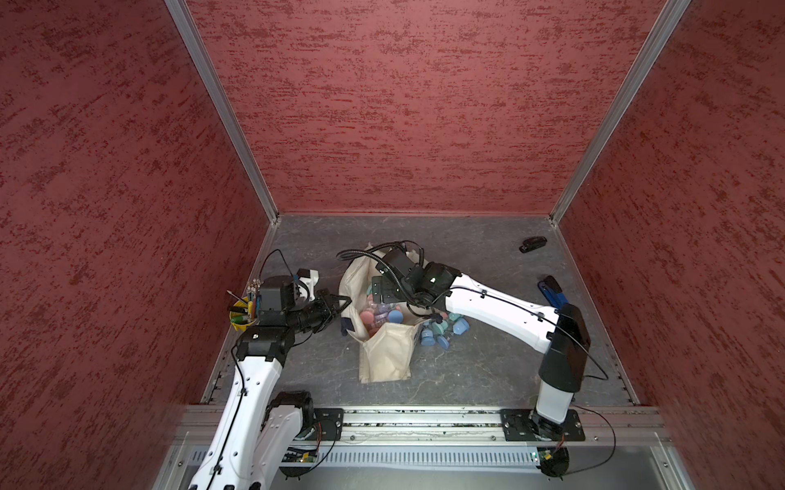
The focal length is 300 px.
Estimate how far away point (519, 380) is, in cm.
83.2
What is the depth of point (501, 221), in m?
1.220
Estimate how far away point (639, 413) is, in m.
0.788
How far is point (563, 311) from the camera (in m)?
0.476
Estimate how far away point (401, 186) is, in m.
1.149
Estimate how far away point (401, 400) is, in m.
0.797
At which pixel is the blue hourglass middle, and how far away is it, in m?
(461, 326), 0.901 m
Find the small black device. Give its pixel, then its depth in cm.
(530, 244), 110.0 cm
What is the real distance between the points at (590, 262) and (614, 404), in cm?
45.8
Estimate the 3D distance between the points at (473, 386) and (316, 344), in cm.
47.2
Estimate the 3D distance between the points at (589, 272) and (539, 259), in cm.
17.5
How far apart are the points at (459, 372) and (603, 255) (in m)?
0.624
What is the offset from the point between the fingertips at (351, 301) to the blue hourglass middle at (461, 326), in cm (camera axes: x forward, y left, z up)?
15.1, -31.0, -10.5
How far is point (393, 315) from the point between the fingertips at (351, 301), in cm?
15.1
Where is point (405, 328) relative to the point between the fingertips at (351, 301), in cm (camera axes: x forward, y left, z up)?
-6.2, -13.7, -5.1
